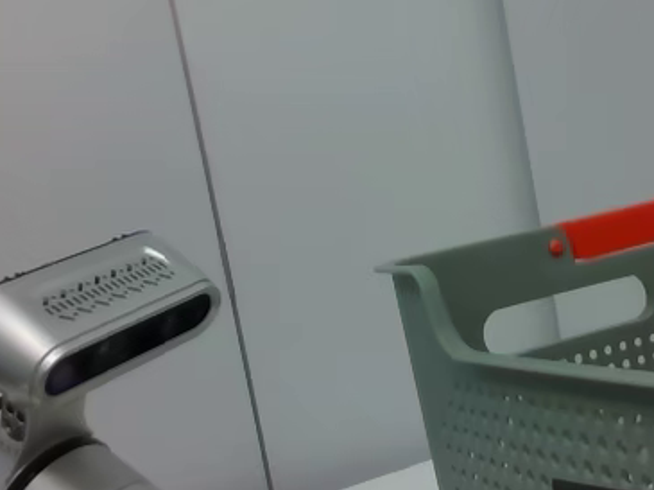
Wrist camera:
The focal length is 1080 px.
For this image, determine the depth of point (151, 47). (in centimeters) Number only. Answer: 85
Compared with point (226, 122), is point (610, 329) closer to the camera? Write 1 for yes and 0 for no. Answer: 1
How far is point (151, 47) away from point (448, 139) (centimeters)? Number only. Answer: 26
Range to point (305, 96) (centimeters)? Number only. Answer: 88
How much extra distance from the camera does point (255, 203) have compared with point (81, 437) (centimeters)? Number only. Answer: 43
